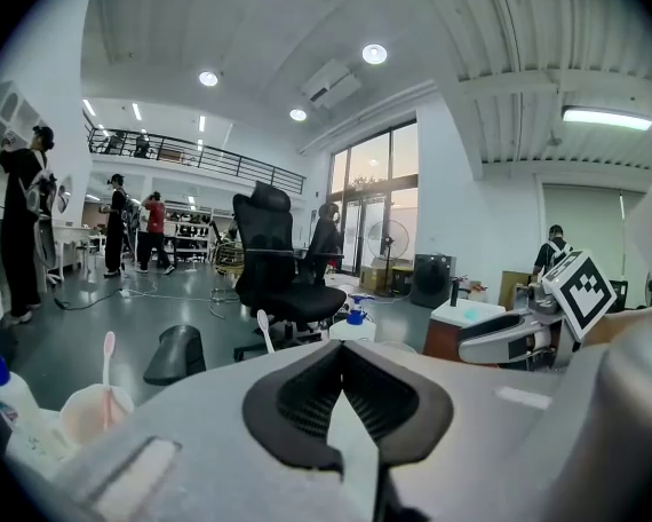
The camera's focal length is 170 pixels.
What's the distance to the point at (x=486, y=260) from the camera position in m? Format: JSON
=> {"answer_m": 2.21}
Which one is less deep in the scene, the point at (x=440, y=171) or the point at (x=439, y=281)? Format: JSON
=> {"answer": "point at (x=439, y=281)"}
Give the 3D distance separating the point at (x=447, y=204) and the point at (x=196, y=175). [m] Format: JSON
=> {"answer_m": 6.14}
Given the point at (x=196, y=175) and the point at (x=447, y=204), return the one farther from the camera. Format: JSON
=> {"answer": "point at (x=196, y=175)"}
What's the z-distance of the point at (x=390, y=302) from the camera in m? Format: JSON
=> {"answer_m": 2.62}
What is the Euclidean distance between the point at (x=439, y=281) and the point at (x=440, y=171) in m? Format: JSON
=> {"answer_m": 2.20}
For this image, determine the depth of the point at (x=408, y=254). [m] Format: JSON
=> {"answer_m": 3.64}
